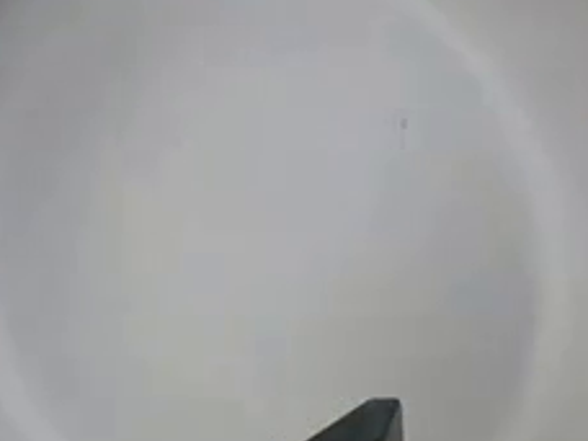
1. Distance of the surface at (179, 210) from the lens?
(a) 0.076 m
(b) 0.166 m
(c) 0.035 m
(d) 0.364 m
b
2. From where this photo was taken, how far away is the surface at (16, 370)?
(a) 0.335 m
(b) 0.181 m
b
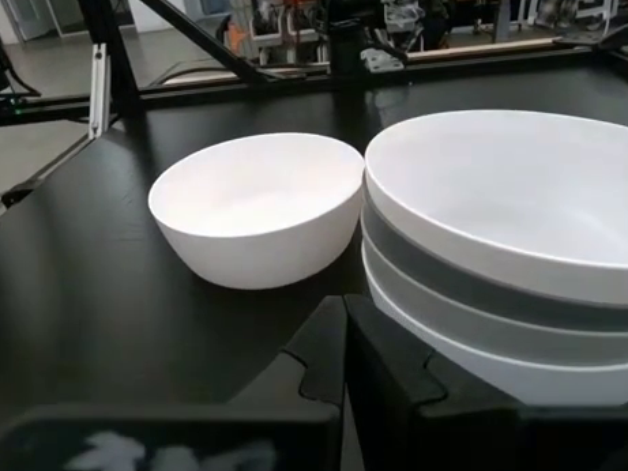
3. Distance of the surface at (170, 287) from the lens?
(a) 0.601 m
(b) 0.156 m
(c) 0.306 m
c
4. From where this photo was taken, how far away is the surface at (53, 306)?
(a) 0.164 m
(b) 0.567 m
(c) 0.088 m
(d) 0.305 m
d
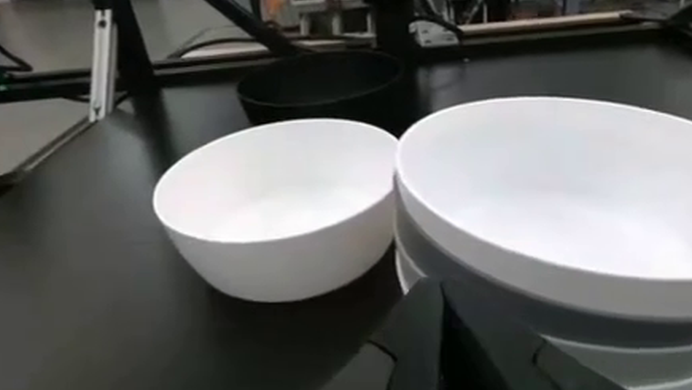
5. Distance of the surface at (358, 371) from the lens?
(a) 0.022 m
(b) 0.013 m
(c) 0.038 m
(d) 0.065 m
d
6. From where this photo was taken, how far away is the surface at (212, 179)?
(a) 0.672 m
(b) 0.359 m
b
